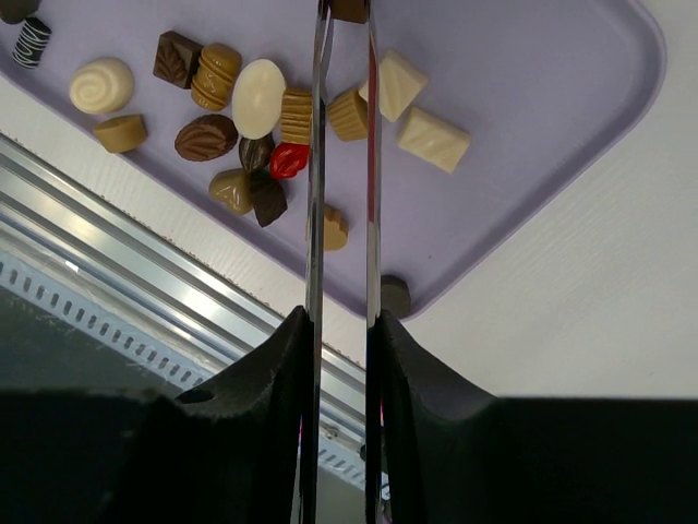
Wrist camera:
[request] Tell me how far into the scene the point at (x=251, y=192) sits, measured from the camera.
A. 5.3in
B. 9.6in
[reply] B
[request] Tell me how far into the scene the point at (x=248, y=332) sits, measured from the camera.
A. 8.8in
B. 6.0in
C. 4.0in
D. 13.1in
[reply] D
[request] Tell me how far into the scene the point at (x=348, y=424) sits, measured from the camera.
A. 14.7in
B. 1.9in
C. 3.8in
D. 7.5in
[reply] A
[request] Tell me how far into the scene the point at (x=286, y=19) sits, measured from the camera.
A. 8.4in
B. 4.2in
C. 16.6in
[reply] A
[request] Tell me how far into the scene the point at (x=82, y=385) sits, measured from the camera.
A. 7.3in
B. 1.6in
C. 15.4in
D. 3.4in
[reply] C
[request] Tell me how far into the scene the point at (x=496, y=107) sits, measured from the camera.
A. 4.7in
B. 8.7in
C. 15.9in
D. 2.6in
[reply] B
